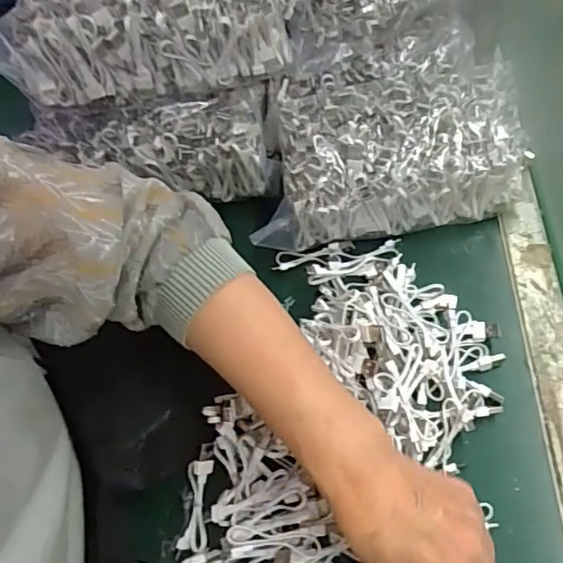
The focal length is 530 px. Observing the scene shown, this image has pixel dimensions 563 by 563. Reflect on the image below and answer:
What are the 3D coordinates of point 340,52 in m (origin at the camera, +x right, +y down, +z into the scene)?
(0.060, -0.220, 0.500)

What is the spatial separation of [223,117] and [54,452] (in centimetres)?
30.2

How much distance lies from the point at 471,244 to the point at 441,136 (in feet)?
0.379

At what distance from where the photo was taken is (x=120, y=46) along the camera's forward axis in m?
0.456

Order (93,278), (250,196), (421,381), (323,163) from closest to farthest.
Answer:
(93,278)
(421,381)
(323,163)
(250,196)

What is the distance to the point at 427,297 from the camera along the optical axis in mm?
446

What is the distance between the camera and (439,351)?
408 millimetres

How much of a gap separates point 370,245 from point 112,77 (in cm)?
26.4

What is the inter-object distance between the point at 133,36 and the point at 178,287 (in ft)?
0.783

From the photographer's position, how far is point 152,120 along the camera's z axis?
0.499 meters

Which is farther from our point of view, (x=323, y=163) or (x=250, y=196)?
(x=250, y=196)

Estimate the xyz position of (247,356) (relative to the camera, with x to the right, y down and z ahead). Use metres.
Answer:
(-0.017, 0.044, 0.319)

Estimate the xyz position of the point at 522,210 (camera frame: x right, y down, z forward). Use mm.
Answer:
(239, -70, 482)

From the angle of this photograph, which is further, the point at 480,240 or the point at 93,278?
the point at 480,240

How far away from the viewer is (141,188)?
345 millimetres

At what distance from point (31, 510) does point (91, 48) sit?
13.49 inches

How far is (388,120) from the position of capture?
1.474 ft

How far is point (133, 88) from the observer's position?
491mm

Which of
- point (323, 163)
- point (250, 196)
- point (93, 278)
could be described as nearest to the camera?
point (93, 278)

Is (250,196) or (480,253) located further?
(250,196)

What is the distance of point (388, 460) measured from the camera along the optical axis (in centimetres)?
30.7

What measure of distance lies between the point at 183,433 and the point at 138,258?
0.502 feet

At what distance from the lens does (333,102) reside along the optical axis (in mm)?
488
